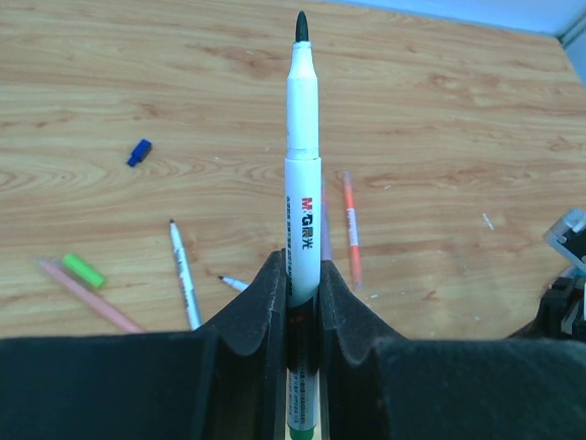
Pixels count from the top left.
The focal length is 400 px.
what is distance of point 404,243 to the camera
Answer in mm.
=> 490
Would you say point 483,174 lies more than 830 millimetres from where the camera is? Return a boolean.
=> false
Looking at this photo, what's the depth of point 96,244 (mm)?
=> 394
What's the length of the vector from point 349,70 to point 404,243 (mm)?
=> 283
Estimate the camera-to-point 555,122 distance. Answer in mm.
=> 686
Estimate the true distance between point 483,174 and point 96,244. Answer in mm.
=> 520
